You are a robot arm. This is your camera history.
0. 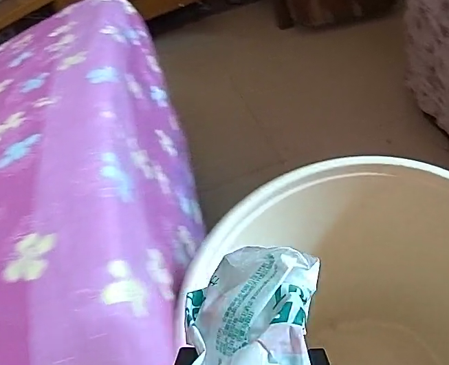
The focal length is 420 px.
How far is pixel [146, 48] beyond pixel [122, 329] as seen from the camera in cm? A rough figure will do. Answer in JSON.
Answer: {"result_cm": 47}
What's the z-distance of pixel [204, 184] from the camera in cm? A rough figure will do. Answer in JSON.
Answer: {"result_cm": 93}
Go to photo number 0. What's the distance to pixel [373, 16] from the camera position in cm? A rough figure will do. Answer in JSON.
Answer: {"result_cm": 132}
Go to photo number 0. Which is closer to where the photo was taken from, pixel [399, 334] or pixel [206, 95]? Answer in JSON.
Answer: {"result": "pixel [399, 334]"}
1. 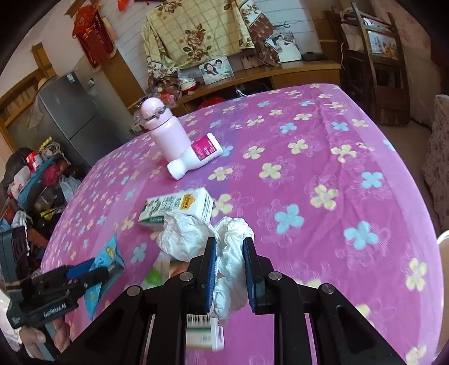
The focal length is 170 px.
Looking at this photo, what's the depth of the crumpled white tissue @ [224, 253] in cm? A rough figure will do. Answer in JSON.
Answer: {"result_cm": 11}
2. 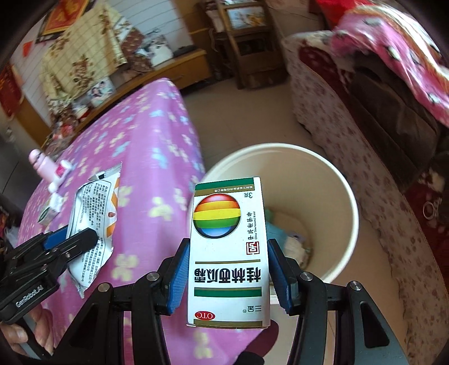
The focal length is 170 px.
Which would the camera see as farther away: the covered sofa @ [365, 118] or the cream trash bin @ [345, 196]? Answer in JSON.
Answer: {"result": "covered sofa"}
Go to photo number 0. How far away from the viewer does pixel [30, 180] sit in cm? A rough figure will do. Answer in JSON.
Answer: {"result_cm": 31}
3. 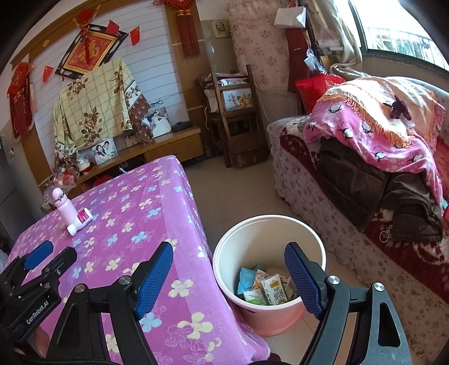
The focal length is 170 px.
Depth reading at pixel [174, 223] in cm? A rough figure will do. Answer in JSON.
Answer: {"result_cm": 39}
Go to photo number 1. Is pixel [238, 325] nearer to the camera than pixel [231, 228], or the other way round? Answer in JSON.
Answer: {"result": "pixel [231, 228]"}
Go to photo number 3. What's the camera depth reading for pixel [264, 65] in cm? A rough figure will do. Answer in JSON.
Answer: {"result_cm": 121}
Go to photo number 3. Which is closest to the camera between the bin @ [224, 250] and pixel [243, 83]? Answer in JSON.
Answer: {"result": "bin @ [224, 250]"}
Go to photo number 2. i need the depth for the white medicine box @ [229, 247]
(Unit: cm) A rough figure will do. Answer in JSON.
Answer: {"result_cm": 10}
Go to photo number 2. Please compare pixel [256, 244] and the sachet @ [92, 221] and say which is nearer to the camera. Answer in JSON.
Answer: {"result": "pixel [256, 244]"}
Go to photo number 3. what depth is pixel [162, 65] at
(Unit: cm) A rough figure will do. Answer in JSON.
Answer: {"result_cm": 127}
